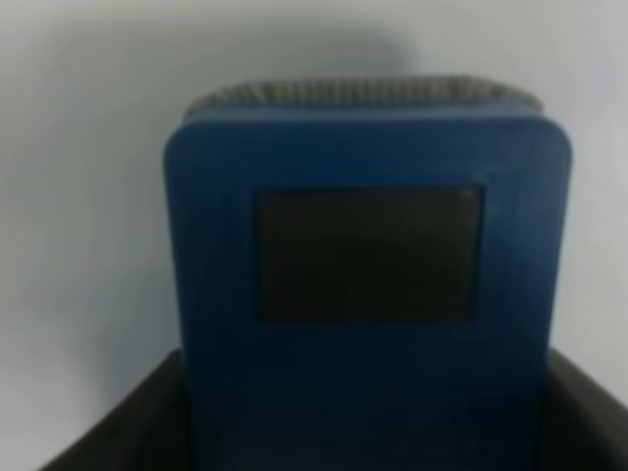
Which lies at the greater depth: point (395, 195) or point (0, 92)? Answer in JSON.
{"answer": "point (0, 92)"}
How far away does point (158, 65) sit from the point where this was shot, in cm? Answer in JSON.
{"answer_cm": 13.8}
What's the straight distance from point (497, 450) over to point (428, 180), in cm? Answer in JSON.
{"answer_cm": 4.3}
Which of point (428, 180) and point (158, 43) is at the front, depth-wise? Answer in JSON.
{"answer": "point (428, 180)"}
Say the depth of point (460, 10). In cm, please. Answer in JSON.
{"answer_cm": 13.5}
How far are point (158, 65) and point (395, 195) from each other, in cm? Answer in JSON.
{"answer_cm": 7.2}
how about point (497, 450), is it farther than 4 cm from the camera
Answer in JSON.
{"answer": true}
